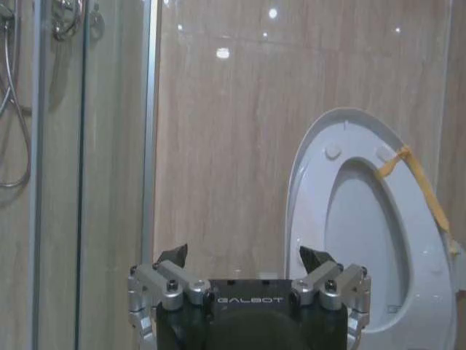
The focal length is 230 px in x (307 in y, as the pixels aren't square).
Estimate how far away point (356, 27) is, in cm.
86.3
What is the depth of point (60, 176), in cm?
39.7
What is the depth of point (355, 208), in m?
0.607
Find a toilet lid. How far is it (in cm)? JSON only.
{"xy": [373, 222], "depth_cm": 60.3}
